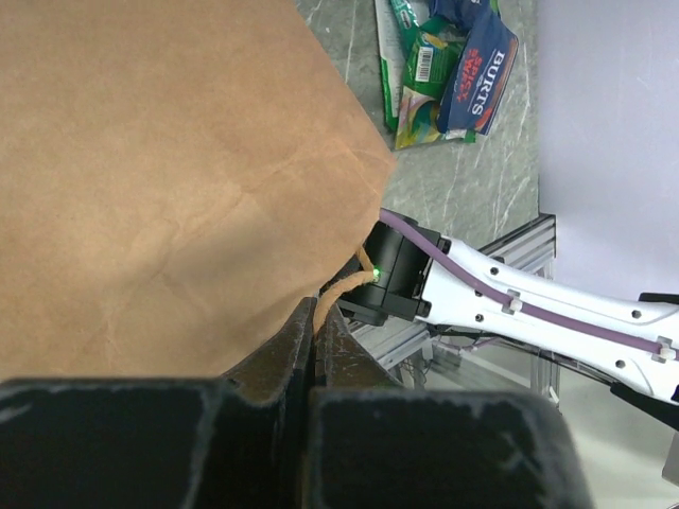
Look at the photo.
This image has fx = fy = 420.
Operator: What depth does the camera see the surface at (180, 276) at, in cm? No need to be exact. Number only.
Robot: 18
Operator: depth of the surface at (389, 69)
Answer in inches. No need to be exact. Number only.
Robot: 20
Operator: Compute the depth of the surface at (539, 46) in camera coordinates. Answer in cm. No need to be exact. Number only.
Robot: 74
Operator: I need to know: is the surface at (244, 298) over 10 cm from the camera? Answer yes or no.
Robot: yes
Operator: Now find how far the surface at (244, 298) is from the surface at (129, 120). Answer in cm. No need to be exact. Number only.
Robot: 9
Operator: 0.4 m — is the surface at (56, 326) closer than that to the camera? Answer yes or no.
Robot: yes
